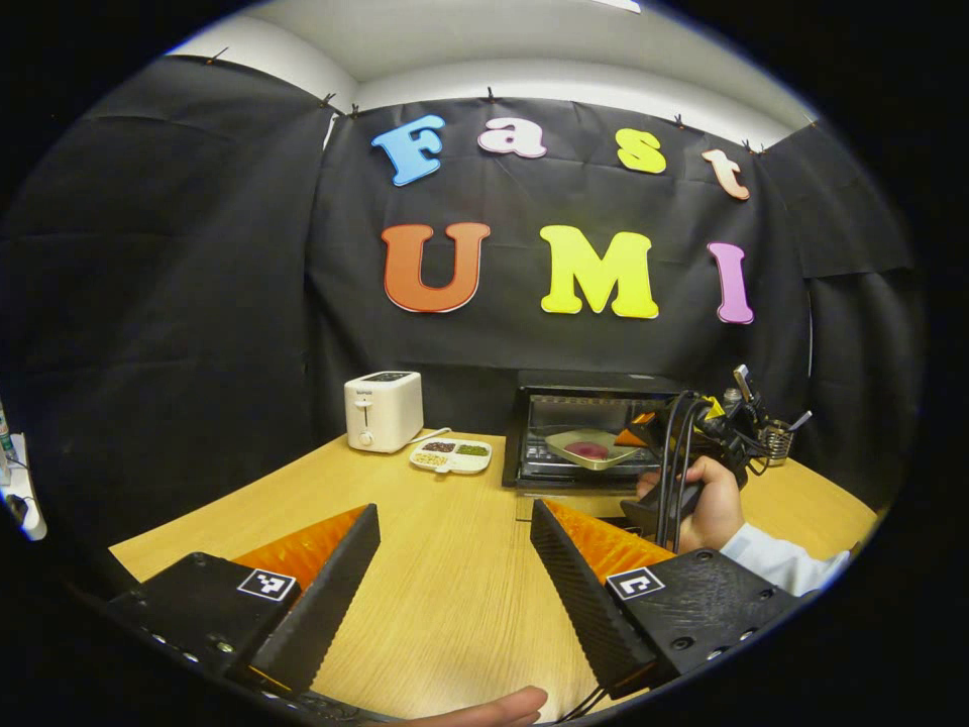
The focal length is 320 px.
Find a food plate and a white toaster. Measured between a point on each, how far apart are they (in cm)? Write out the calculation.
Food plate: at (442, 455), depth ≈ 58.1 cm
White toaster: at (384, 395), depth ≈ 58.3 cm
Difference in the image plane ≈ 16.8 cm
Depth difference = 58.3 − 58.1 = 0.2 cm
Total distance = √(difference in the image plane² + depth difference²) = √(16.8² + 0.2²) = 16.8 cm
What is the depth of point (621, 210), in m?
0.746
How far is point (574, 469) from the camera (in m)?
0.487
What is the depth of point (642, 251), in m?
0.732
